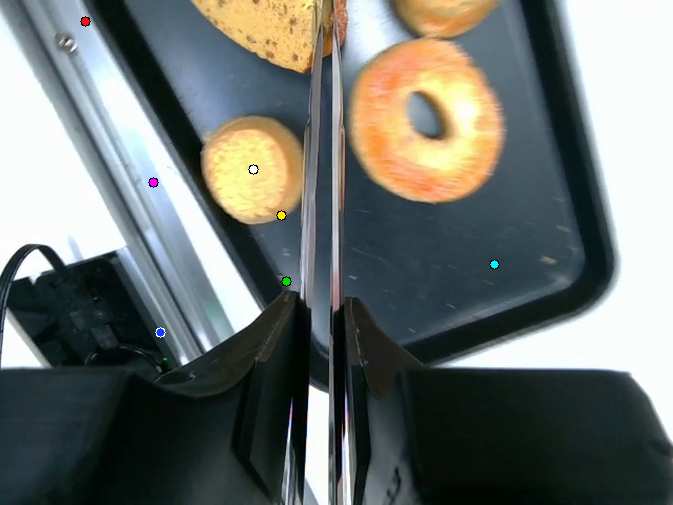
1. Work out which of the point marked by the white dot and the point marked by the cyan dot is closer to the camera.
point marked by the white dot
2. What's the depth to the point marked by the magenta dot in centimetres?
29.3
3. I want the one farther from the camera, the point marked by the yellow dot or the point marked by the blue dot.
point marked by the blue dot
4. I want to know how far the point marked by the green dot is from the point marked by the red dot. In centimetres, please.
21.1
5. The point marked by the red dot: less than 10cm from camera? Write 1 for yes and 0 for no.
0
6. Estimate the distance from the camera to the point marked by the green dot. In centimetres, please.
31.0
